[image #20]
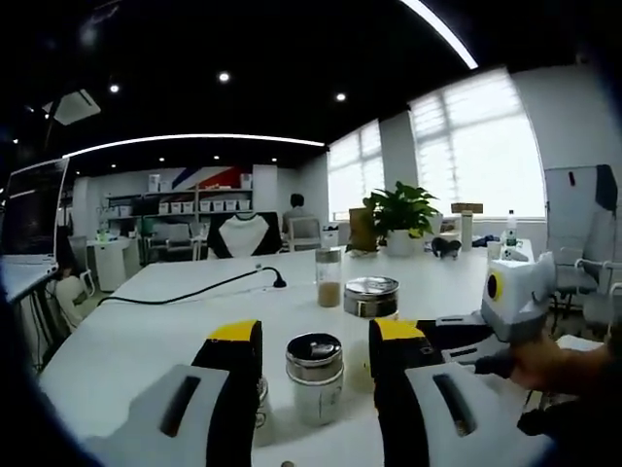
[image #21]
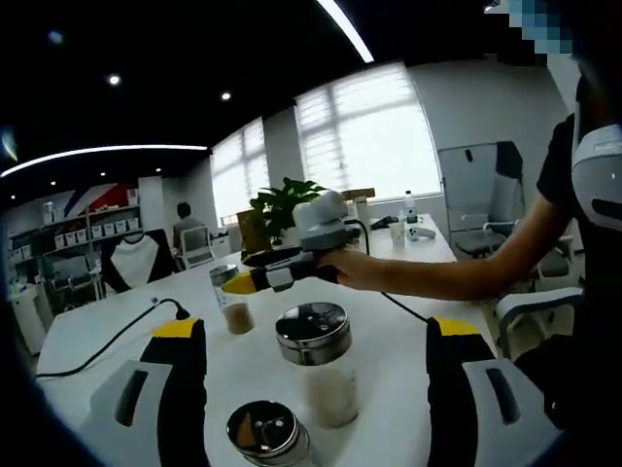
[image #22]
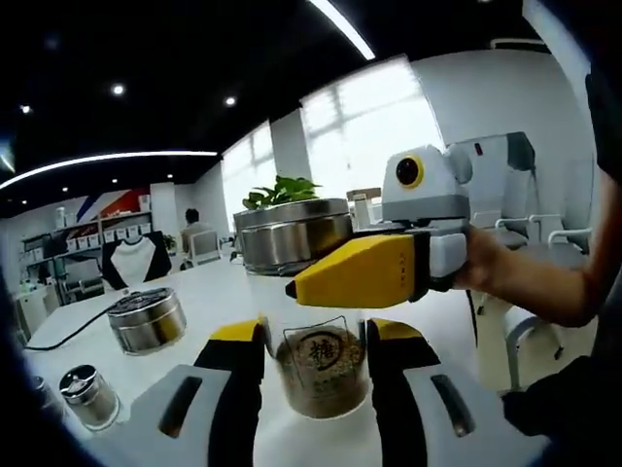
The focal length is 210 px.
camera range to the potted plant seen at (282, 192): 3 ft.
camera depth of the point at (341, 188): 8 ft.
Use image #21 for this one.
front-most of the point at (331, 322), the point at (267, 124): The point at (331, 322).
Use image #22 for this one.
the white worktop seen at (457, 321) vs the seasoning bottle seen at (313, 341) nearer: The seasoning bottle.
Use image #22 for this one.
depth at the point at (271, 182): 10 ft.
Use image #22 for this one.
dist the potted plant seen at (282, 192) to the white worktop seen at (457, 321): 3 ft.
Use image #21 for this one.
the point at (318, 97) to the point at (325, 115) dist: 1 ft.
